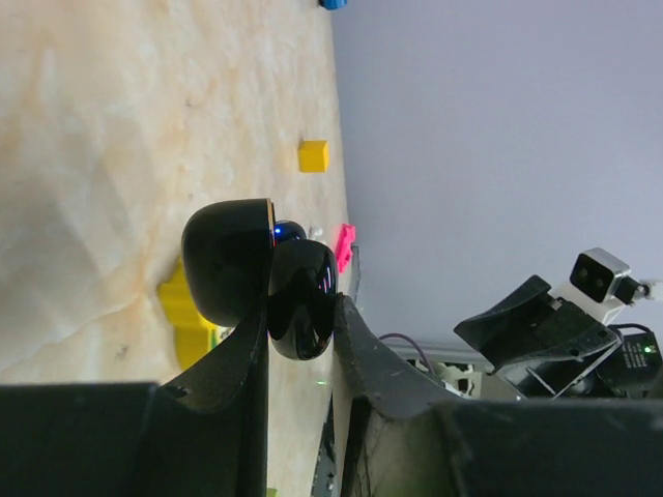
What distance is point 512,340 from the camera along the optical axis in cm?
44.9

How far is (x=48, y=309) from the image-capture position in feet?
0.447

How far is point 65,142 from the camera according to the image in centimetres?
14.2

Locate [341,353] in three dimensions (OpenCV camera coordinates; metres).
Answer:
(0.002, 0.024, 0.102)

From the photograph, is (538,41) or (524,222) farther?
(524,222)

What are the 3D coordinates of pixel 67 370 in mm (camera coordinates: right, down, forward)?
(-89, 41, 145)

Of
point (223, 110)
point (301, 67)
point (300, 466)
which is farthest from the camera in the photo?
point (300, 466)

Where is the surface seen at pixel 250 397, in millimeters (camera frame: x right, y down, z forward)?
(-15, 27, 81)

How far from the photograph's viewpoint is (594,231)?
802mm

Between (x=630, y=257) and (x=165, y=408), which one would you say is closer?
(x=165, y=408)

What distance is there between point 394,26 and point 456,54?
3.89 inches

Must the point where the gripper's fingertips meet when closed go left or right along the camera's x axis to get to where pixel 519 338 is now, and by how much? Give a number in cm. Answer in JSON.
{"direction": "right", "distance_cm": 19.3}

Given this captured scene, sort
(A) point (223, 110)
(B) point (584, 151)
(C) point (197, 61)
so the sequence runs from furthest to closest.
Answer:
1. (B) point (584, 151)
2. (A) point (223, 110)
3. (C) point (197, 61)

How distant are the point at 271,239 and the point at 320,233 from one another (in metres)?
0.382

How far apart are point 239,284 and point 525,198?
0.744 meters

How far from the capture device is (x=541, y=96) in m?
0.676

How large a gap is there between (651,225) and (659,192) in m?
0.066

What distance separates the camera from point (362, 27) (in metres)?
0.645

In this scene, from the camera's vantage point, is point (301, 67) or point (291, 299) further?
point (301, 67)

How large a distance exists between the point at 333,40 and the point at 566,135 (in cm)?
38.6

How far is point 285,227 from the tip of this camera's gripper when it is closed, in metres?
0.028

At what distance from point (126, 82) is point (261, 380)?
0.136 metres

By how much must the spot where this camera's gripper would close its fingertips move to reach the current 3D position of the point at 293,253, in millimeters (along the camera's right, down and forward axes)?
(-2, -18, -21)

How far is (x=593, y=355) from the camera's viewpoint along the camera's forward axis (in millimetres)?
422

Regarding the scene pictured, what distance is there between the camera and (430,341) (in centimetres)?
101.7

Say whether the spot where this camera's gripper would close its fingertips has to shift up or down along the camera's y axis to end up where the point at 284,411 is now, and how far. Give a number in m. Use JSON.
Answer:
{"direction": "down", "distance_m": 0.134}

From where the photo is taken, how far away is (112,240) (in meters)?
0.167
